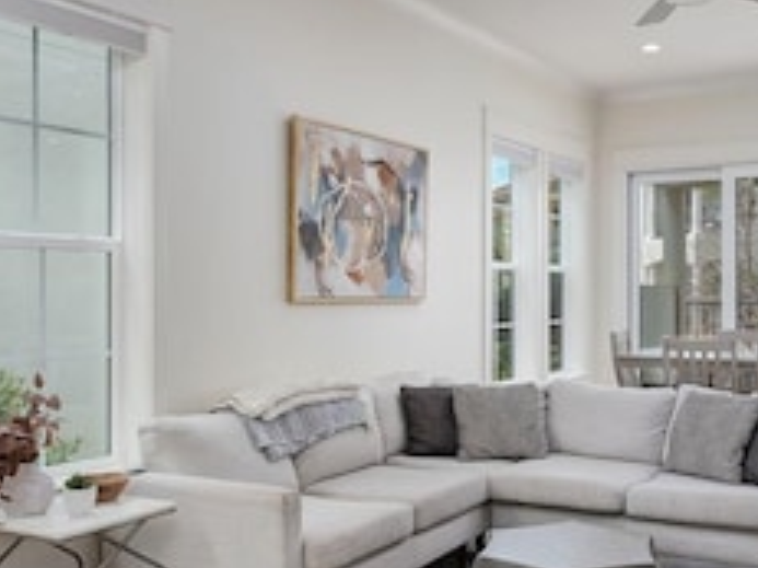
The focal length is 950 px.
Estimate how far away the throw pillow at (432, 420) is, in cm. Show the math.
Opposite edges: (428, 384), (428, 457)
Real span ≈ 34.2 cm
Span in the image = 457 - 384 = 73 px
Depth = focal length × real span / span in the image = 950 × 34.2 / 73 = 445.1 cm
